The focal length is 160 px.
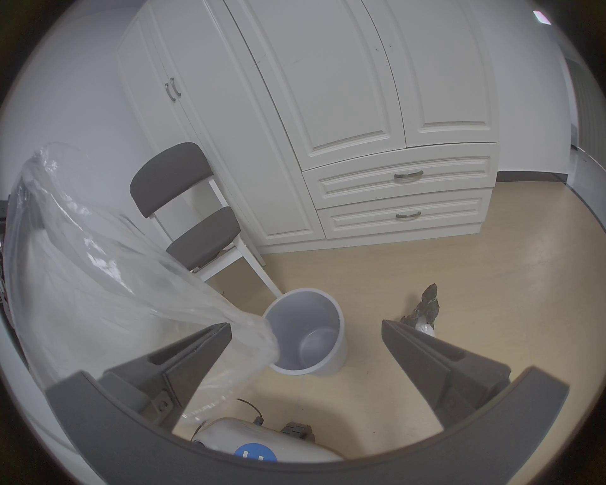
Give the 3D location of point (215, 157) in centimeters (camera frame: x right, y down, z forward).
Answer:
(-40.9, -39.7, 65.4)

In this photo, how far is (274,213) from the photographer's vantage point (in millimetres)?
811

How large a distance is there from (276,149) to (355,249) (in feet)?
1.956

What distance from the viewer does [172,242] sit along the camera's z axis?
649 mm

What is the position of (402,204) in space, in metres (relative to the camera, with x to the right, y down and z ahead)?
(0.412, -0.158, 0.602)

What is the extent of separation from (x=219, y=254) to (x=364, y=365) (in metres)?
0.577

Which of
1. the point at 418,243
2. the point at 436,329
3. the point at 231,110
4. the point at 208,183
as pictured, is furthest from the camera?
the point at 208,183

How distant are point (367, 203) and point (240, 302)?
0.797 m

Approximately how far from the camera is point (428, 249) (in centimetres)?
64.4

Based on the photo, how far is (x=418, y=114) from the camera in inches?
14.57

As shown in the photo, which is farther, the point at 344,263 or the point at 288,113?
the point at 344,263

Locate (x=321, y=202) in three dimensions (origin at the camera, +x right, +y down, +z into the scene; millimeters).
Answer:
(83, -175, 700)

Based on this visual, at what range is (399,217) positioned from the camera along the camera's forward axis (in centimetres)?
64.3

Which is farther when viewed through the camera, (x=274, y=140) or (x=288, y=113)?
(x=274, y=140)

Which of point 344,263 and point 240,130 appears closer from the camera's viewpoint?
point 240,130

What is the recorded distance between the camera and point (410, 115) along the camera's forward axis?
1.252 ft

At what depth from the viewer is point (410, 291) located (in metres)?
0.548

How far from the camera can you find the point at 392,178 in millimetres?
540

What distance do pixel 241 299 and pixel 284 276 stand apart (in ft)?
0.878

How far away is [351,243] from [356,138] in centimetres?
50.0

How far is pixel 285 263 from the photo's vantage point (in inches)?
37.23

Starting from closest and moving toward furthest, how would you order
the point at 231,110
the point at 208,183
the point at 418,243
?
the point at 231,110 → the point at 418,243 → the point at 208,183

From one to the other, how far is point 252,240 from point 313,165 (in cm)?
60.6
